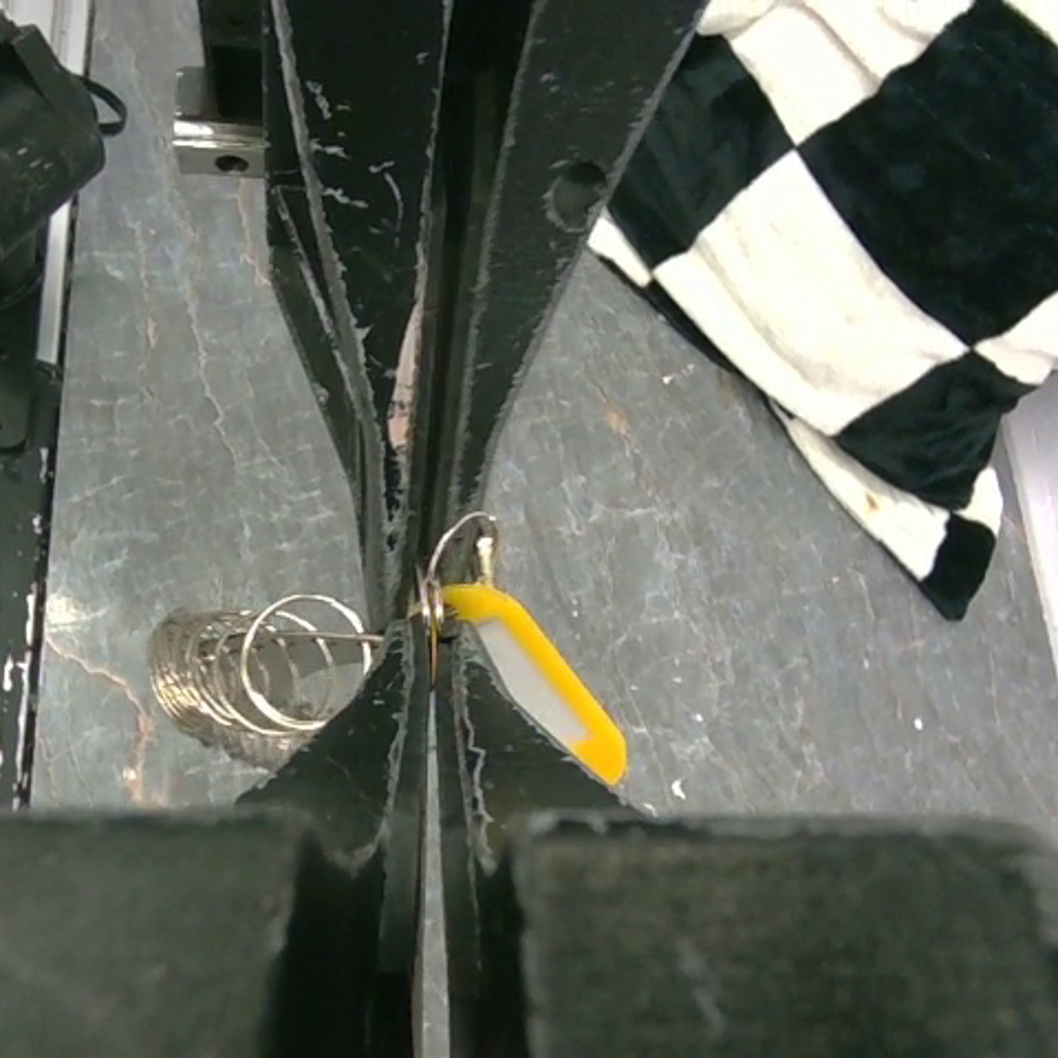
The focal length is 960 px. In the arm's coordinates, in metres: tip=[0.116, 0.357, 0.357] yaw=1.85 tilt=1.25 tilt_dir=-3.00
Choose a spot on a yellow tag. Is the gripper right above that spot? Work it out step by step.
Yellow tag: at (536, 673)
Spot straight below the gripper: (165, 788)
Gap right in the image: about 0.015 m
Gap up in the image: about -0.005 m, ignoring height (the point only appears above the landing spot because of the viewpoint)
Image right, in the arm's axes = (cos(yaw), sin(yaw)) = (cos(1.85), sin(1.85)) = (-0.276, 0.961)
Image up, in the arm's axes = (-sin(yaw), cos(yaw)) = (-0.961, -0.276)
Move = gap right * image right + gap up * image up = 0.015 * (-0.276, 0.961) + (-0.005) * (-0.961, -0.276) = (0.001, 0.016) m
Goal = tip + move = (0.116, 0.357) + (0.001, 0.016) = (0.117, 0.373) m
Distance to move = sqrt(0.001^2 + 0.016^2) = 0.016 m
Lined up (within 0.02 m)? 0.016 < 0.02, so yes
